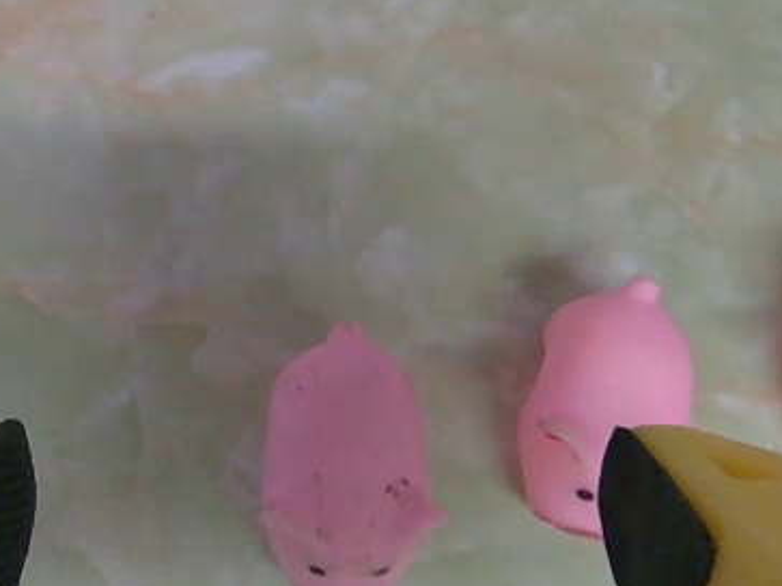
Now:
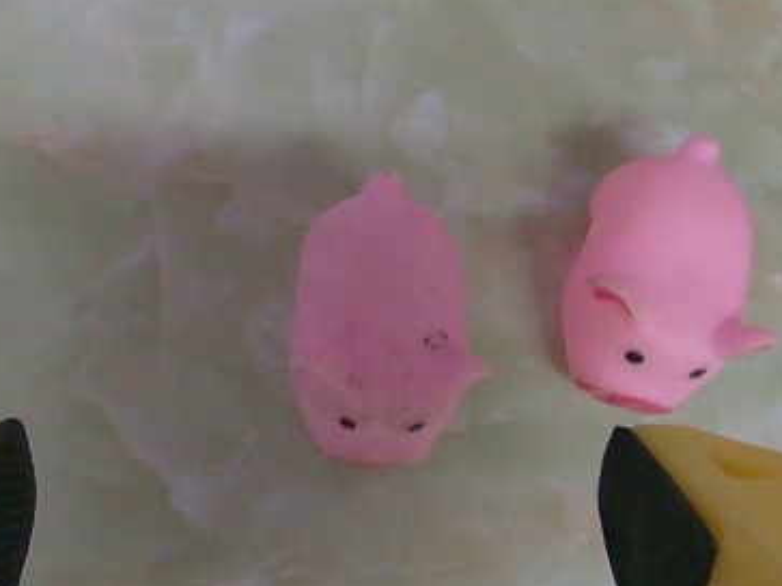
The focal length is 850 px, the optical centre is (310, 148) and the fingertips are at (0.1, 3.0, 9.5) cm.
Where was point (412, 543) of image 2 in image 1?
out of view
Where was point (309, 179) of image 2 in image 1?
[278, 318]
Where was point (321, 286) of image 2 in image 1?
[288, 438]
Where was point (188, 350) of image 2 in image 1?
[168, 491]
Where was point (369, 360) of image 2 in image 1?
[335, 510]
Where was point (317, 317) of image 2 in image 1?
[286, 468]
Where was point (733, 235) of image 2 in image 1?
[674, 370]
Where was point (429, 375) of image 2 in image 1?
[392, 523]
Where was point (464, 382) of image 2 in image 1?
[424, 530]
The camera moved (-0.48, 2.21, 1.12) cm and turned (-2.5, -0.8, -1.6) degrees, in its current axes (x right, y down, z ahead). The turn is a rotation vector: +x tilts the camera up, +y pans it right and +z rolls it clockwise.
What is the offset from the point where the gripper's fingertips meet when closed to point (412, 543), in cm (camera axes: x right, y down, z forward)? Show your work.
In image 1: out of view, so can't triangulate
Depth by eye ≈ 15.3 cm
Right of the camera = (x − centre x) × depth / focal length = (412 − 310) × 15.3 / 850 = 1.8 cm
Down from the camera = (y − centre y) × depth / focal length = (543 − 148) × 15.3 / 850 = 7.1 cm
From the fingertips = (right, down, depth) − fingertips = (1.8, 7.1, 15.3) − (0.1, 3.0, 9.5) = (1.7, 4.1, 5.8) cm
If I closed now, would that point be between the fingertips? no
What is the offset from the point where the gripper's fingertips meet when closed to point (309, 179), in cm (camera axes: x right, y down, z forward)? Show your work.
In image 1: (278, 318)
Lens distortion: small
Corrected for the turn = (278, 318) rotated by (2.5, 0.8, 1.6) degrees = (286, 279)
Parallax in y = 279 − 179 = 100 px
Pixels from centre = 279 − 148 = 131 px
Depth = (focal length × move down − pixels from centre × move ahead) / parallax = (850 × 2.21 − 131 × 1.12) / 100 = (1878.5 − 146.72) / 100 = 1731.78 / 100 = 17.3 cm
Right of the camera = (x − centre x) × depth / focal length = (309 − 310) × 17.3 / 850 = 0.0 cm
Down from the camera = (y − centre y) × depth / focal length = (179 − 148) × 17.3 / 850 = 0.6 cm
From the fingertips = (right, down, depth) − fingertips = (0.0, 0.6, 17.3) − (0.1, 3.0, 9.5) = (-0.1, -2.4, 7.8) cm
If I closed now, would that point be between the fingertips? no
